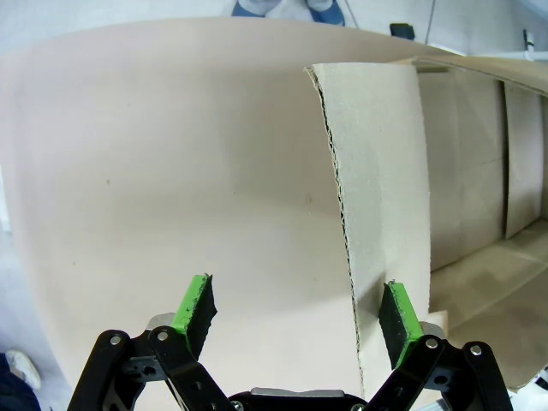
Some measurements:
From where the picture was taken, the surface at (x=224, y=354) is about 33.6 centimetres away.
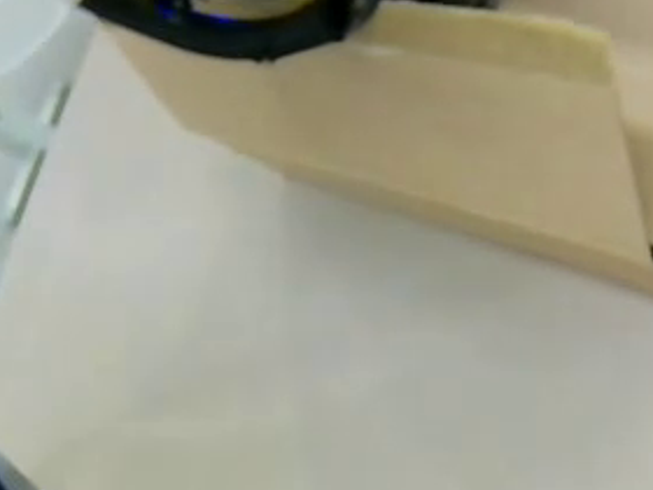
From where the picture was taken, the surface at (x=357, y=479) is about 53.6 centimetres away.
